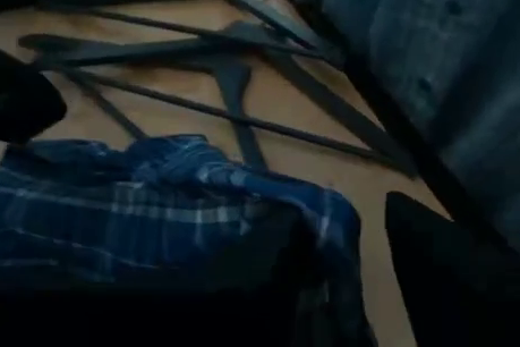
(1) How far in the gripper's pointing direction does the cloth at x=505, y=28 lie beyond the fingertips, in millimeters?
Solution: approx. 196 millimeters
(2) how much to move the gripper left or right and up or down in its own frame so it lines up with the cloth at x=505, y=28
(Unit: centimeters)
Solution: 13.8 centimeters right, 4.0 centimeters up
